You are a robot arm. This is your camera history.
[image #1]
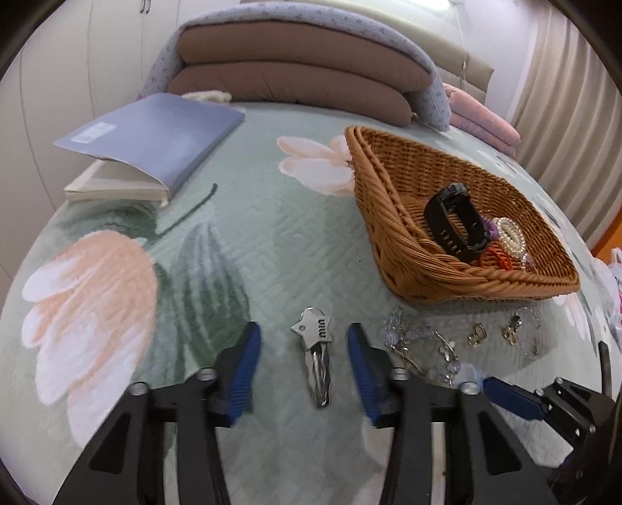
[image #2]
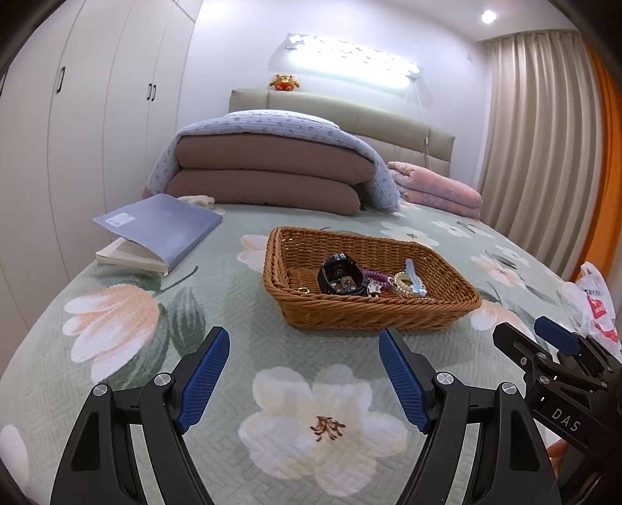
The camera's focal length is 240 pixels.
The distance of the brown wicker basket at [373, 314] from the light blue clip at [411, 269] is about 14.2 cm.
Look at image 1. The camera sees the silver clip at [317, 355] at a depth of 12.4 cm.
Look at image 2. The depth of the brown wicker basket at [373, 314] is 24.7 cm.
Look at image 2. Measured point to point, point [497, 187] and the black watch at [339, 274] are 218.8 cm apart.
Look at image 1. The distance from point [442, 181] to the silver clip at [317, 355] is 23.8 cm.
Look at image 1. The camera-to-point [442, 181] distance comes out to 23.4 cm.
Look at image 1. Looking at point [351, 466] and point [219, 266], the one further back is point [219, 266].
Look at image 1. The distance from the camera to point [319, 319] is 13.8 cm.
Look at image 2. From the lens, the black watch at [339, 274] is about 32.3 cm away.
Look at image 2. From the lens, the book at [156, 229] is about 36.1 cm away.
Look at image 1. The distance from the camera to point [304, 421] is 10.2 cm.
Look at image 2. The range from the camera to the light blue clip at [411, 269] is 34.6 cm.
